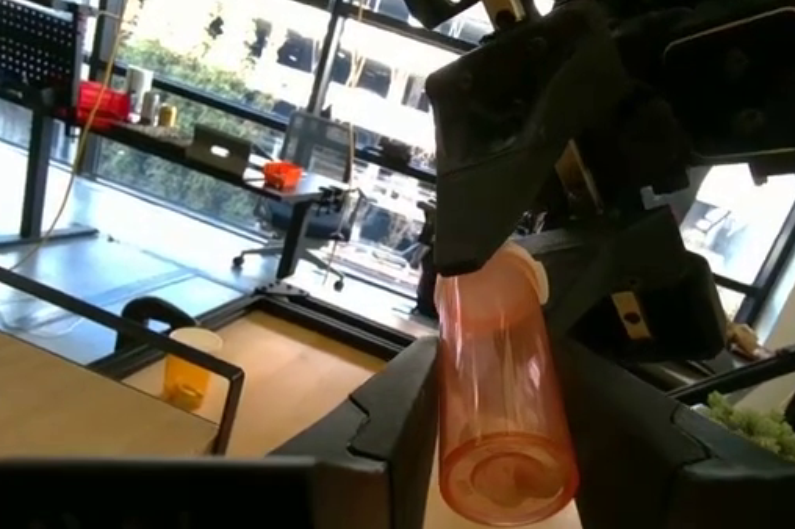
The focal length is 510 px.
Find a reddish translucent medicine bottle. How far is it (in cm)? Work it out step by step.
Location: (501, 395)
Opposite edges: (440, 395), (556, 377)
Size in the image = √((556 − 440)² + (395 − 377)²) = 117 px
Physical size ≈ 2.2 cm
Distance = focal length × physical size / size in the image = 510 × 2.2 / 117 = 9.6 cm
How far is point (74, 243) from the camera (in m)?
2.576
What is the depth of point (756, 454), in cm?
6.0
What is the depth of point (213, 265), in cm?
291.1
